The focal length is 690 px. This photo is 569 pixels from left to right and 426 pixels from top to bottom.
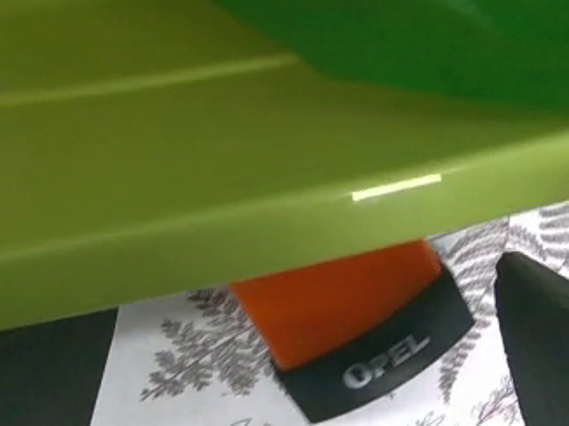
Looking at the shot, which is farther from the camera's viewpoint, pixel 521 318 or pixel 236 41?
pixel 521 318

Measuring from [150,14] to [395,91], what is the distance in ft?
0.163

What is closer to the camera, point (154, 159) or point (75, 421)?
point (154, 159)

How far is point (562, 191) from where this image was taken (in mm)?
74

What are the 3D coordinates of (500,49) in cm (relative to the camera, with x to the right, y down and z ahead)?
(2.0, -1.5, 6.3)

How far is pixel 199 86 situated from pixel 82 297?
0.036 meters

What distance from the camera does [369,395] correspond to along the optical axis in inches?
6.02

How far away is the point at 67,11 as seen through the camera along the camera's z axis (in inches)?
4.58

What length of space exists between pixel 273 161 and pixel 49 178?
0.080 feet

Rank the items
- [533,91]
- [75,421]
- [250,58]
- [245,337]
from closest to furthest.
[533,91], [250,58], [75,421], [245,337]

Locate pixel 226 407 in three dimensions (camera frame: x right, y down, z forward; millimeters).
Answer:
(-15, 49, 176)

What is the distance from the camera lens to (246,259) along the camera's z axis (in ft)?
0.227

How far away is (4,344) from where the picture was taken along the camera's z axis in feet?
0.323

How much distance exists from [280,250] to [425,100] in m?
0.027

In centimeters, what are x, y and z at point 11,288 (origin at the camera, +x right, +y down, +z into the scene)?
(-2.6, 0.7, 6.7)

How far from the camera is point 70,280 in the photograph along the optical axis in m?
0.067

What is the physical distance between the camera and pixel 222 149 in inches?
3.03

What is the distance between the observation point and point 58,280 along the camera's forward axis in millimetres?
67

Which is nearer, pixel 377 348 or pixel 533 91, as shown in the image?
pixel 533 91

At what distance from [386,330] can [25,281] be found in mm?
96

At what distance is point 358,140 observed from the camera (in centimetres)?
7.6

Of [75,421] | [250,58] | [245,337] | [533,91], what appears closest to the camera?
[533,91]
